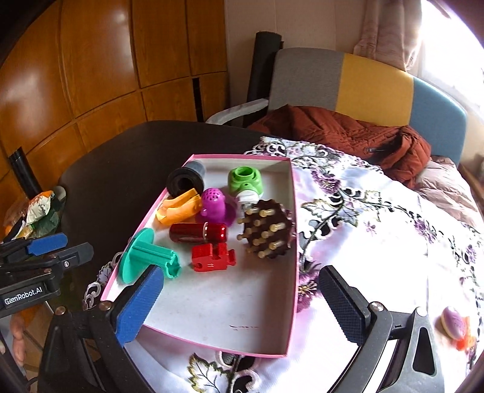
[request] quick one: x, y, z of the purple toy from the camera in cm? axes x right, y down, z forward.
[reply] (-3.2, -0.1, 23.4)
